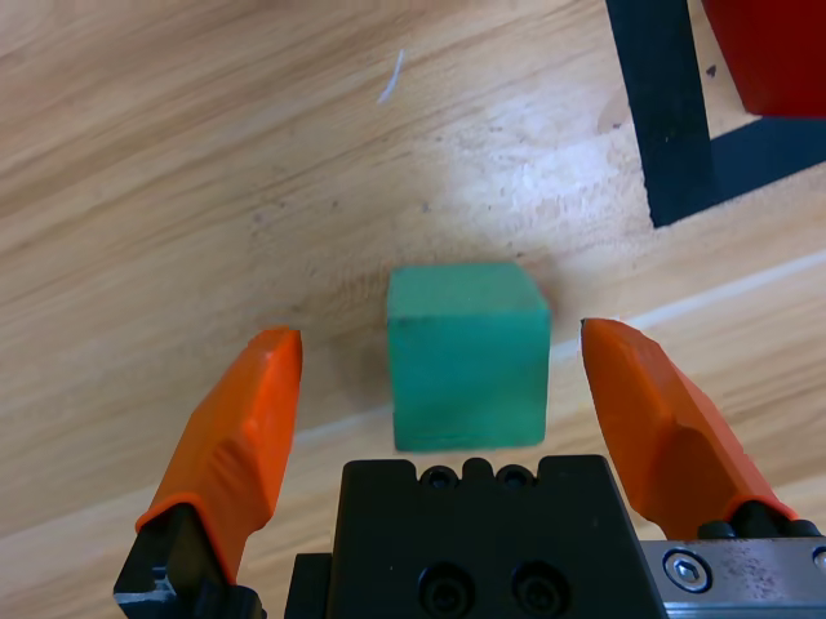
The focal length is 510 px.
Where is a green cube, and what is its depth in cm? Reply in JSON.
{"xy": [465, 355], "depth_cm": 12.5}
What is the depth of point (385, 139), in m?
0.14
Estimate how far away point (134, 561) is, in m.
0.07
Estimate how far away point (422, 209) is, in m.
0.15
